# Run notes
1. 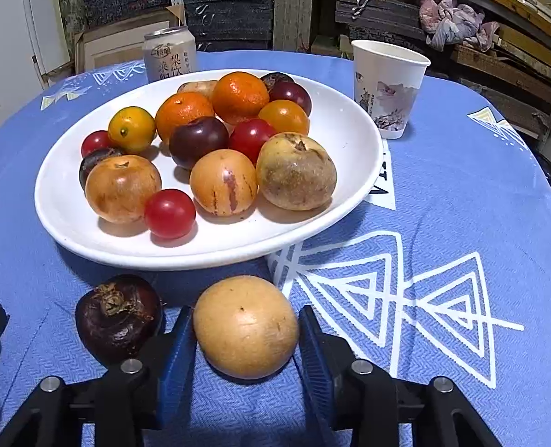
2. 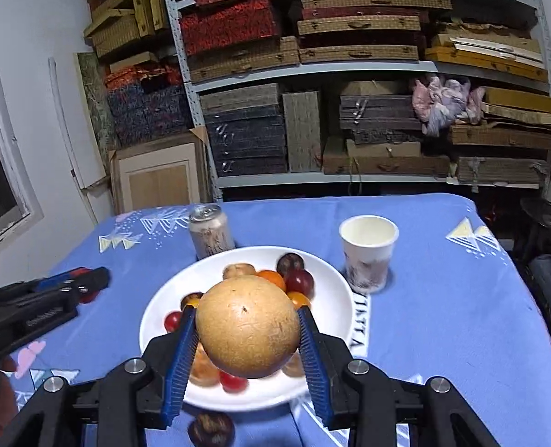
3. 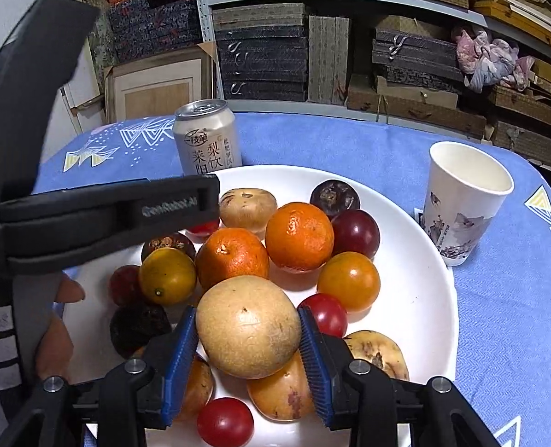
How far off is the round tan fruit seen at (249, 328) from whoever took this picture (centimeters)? Approximately 9.8 cm
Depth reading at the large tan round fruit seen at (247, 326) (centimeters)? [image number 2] Approximately 9.8 cm
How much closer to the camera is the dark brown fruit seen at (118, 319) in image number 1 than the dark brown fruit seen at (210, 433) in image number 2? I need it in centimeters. 9.3 cm
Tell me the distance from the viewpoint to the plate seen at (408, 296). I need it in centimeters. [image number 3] Approximately 17.1 cm
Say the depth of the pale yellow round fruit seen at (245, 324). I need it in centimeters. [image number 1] Approximately 9.7 cm
